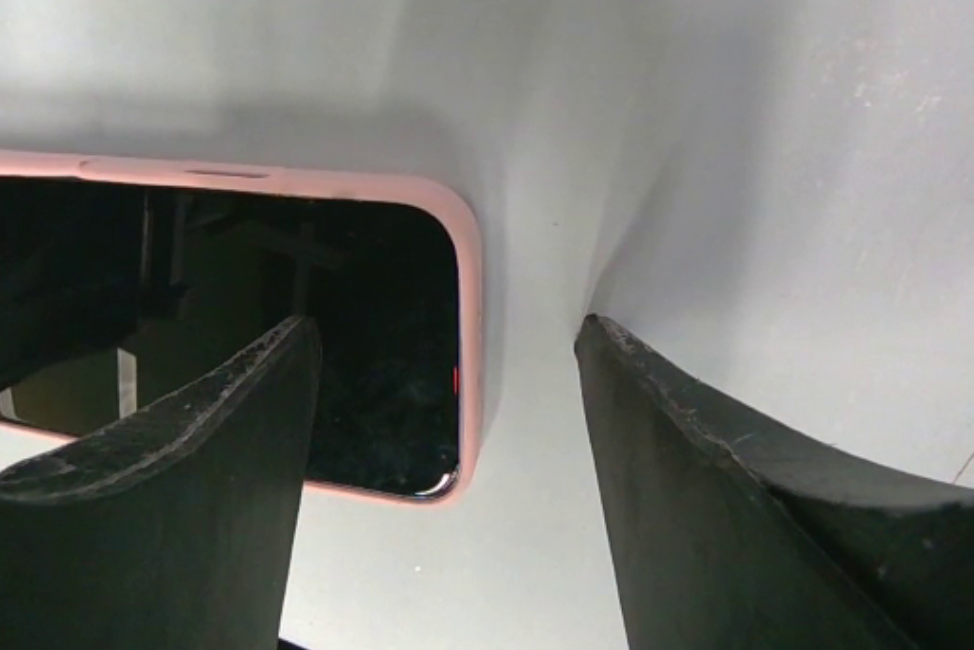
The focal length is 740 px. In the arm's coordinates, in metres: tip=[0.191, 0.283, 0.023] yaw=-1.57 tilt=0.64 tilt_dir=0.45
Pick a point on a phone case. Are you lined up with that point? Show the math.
Phone case: at (431, 198)
Spot straight below the gripper: (449, 333)
Offset right in the image ≈ -0.004 m
Offset up in the image ≈ 0.028 m
Image right, in the arm's axes = (cos(yaw), sin(yaw)) = (cos(-1.57), sin(-1.57)) = (0.001, -1.000)
Image up, in the arm's axes = (-sin(yaw), cos(yaw)) = (1.000, 0.001)
Move = offset right · image right + offset up · image up = -0.004 · (0.001, -1.000) + 0.028 · (1.000, 0.001) = (0.028, 0.004) m
Target = tip + move = (0.191, 0.283) + (0.028, 0.004) = (0.219, 0.287) m
Length of the move = √(0.028² + 0.004²) = 0.028 m
Lined up (within 0.02 m)? 0.028 ≥ 0.02, so no
